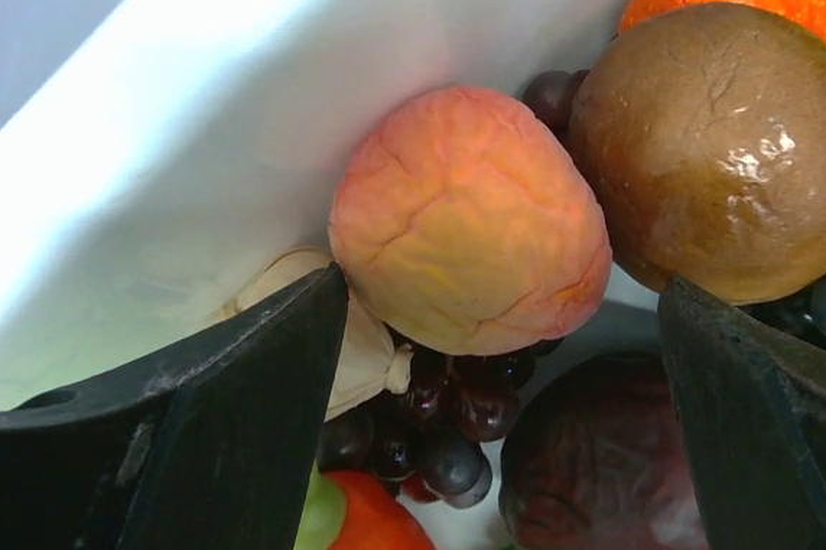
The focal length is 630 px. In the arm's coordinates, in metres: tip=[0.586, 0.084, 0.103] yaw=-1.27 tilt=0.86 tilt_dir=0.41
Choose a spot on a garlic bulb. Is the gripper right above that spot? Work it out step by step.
Garlic bulb: at (376, 363)
Where the gripper would land: (499, 288)
Gap right in the picture: about -0.036 m
Gap up in the picture: about -0.024 m
Picture right, in the arm's axes = (cos(yaw), sin(yaw)) = (cos(-1.27), sin(-1.27)) = (0.296, -0.955)
Picture up, in the arm's axes = (-sin(yaw), cos(yaw)) = (0.955, 0.296)
Move = gap right * picture right + gap up * picture up = -0.036 * (0.296, -0.955) + (-0.024) * (0.955, 0.296) = (-0.034, 0.027) m
Target = tip + move = (0.586, 0.084) + (-0.034, 0.027) = (0.552, 0.111) m
Distance to move = sqrt((-0.034)^2 + 0.027^2) = 0.043 m
Lined up (within 0.02 m)? 0.043 >= 0.02, so no
